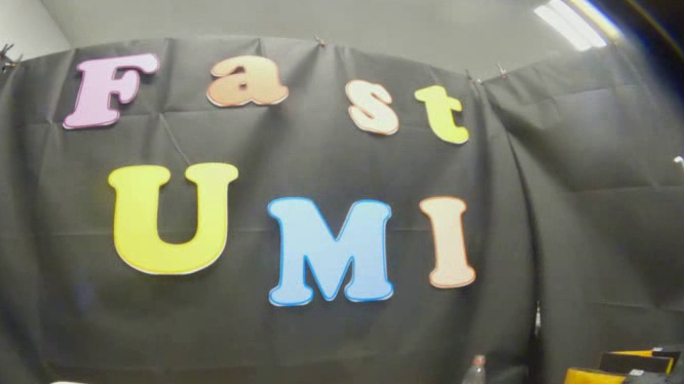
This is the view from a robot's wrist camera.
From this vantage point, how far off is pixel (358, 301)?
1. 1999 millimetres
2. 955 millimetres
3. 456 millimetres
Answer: 2
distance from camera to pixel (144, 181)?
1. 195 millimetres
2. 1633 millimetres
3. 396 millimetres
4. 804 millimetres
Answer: 4
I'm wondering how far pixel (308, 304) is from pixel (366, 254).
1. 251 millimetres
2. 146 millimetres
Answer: 1
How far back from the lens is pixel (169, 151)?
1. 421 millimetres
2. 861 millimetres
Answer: 2
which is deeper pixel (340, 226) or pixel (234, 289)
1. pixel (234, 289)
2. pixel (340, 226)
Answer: 2
